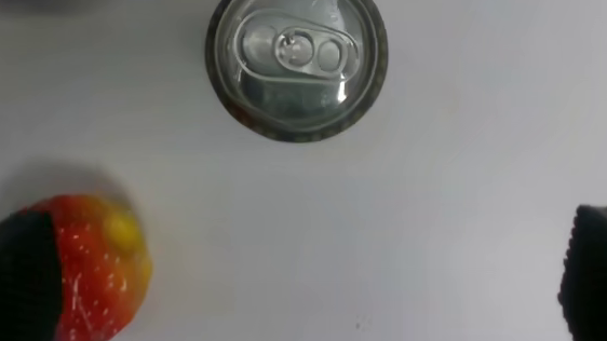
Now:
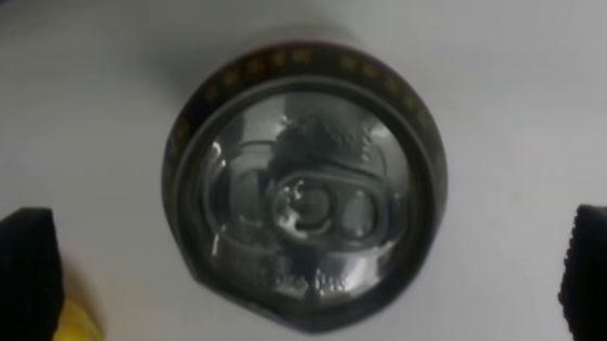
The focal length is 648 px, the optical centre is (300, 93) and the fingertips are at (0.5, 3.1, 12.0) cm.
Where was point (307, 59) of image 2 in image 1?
out of view
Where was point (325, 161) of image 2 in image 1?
[308, 21]
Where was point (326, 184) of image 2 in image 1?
[309, 35]
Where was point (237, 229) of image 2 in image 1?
[253, 64]
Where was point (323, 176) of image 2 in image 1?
[306, 30]
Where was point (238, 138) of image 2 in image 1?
[255, 9]
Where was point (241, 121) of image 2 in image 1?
out of view
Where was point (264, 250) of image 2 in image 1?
[269, 80]
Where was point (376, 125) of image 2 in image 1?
[340, 2]
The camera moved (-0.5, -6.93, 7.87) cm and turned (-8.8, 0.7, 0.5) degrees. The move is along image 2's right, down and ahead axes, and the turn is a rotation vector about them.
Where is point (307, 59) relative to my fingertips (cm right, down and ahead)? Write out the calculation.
Match in image 1: out of view, so can't triangulate
Depth by eye: about 13.2 cm
Right of the camera = (x - centre x) * depth / focal length = (307 - 300) * 13.2 / 648 = 0.1 cm
Down from the camera = (y - centre y) * depth / focal length = (59 - 93) * 13.2 / 648 = -0.7 cm
Offset = (right, down, depth) - fingertips = (0.1, -0.7, 13.2) - (0.5, 3.1, 12.0) = (-0.4, -3.8, 1.2) cm
Would closing now pinch that exact spot? no
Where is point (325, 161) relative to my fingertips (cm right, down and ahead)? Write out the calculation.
Match in image 1: (308, 21)
Lens distortion: small
With the camera's turn undone = (308, 21) rotated by (8.8, -0.7, -0.5) degrees = (299, -82)
Disparity in y = -82 - 161 = -243 px
Pixels from centre = -82 - 93 = -175 px
Depth = (focal length * move down - pixels from centre * move ahead) / disparity = (648 * (-6.93) - (-175) * 7.87) / (-243) = (-4490.64 - (-1377.25)) / (-243) = -3113.39 / (-243) = 12.8 cm
Right of the camera = (x - centre x) * depth / focal length = (325 - 300) * 12.8 / 648 = 0.5 cm
Down from the camera = (y - centre y) * depth / focal length = (161 - 93) * 12.8 / 648 = 1.3 cm
Offset = (right, down, depth) - fingertips = (0.5, 1.3, 12.8) - (0.5, 3.1, 12.0) = (0.0, -1.8, 0.8) cm
Would closing now pinch that exact spot? maybe
